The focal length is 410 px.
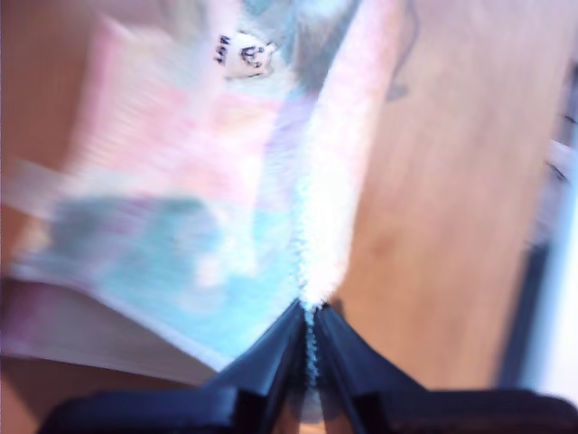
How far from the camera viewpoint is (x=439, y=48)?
32.6 centimetres

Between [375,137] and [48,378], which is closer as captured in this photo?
[48,378]

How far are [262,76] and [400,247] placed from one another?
5.87 inches

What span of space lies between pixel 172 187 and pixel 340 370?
0.20m

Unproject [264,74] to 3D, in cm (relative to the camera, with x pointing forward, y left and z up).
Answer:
(27.8, 2.1, 10.0)

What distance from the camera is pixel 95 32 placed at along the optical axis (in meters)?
0.29

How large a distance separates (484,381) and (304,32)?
0.859 ft

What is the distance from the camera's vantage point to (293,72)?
27.9cm

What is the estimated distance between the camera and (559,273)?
294 mm

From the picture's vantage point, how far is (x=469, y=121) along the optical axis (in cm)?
31.1

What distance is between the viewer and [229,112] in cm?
27.2

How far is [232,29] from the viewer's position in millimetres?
288

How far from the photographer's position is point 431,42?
1.073ft

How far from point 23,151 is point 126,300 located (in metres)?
0.12

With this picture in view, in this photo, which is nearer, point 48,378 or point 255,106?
point 48,378

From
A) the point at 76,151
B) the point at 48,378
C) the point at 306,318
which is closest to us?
the point at 306,318

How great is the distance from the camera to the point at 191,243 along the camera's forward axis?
247 millimetres

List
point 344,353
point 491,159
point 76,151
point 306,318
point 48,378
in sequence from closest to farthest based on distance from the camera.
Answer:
point 344,353
point 306,318
point 48,378
point 76,151
point 491,159

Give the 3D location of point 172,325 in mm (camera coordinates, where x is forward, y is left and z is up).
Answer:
(234, 70, -59)

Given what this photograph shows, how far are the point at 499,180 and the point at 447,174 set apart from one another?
40 mm

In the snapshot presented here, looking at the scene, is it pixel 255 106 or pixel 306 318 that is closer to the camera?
pixel 306 318

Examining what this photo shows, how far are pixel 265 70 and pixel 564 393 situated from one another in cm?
28.9

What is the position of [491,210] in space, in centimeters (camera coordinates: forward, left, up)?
(29.3, -14.0, 0.8)
